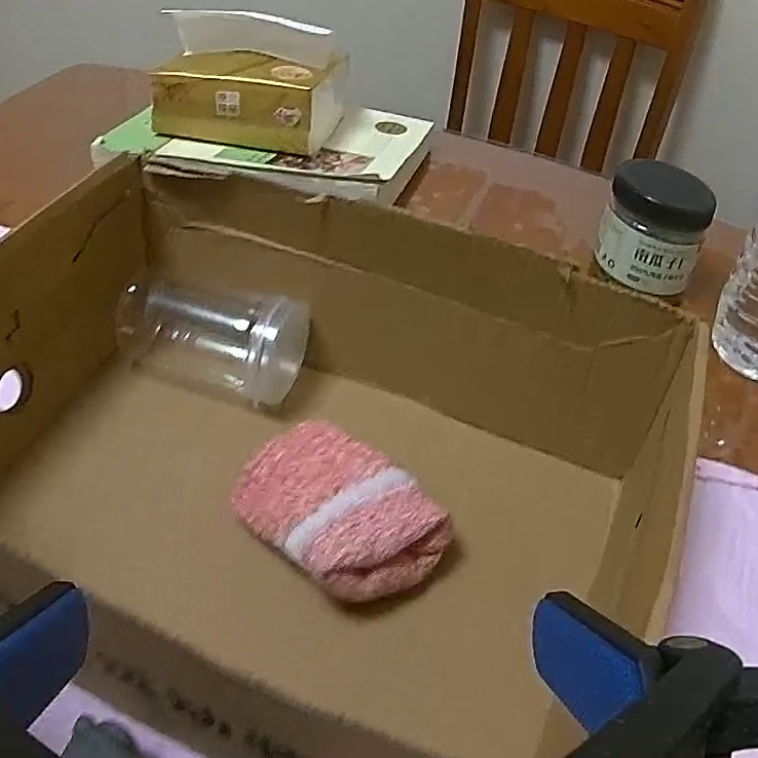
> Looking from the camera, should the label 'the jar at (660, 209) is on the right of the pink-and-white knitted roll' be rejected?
no
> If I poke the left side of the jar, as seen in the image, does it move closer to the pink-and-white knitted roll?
no
